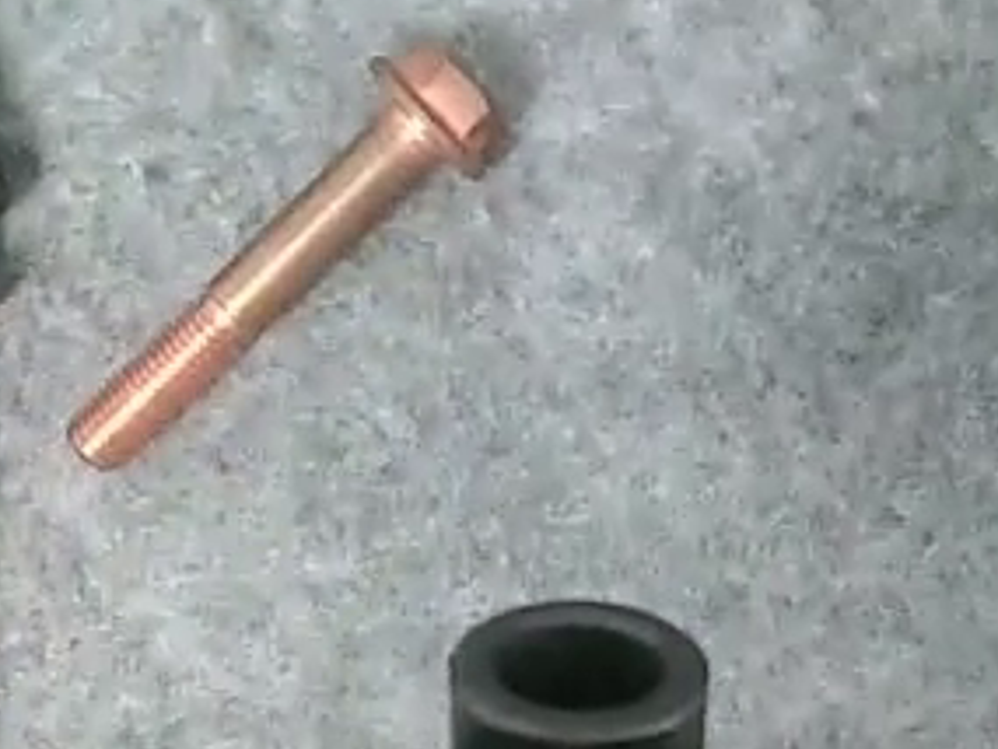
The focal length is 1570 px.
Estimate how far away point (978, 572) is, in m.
0.22
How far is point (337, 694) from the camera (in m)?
0.22
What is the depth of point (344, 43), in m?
0.22
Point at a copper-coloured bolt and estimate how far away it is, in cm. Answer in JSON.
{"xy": [432, 124], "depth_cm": 20.6}
